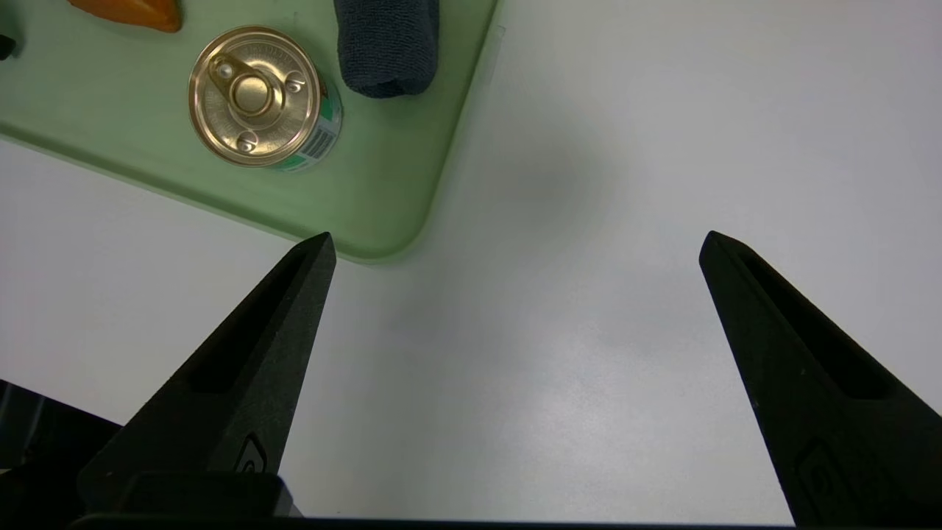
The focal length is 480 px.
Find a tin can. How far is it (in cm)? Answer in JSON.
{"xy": [266, 111], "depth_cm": 22.5}
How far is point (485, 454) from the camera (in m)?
0.261
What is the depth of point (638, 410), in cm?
25.2
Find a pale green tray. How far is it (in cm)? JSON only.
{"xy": [96, 74], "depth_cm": 26.8}
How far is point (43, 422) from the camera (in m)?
0.376
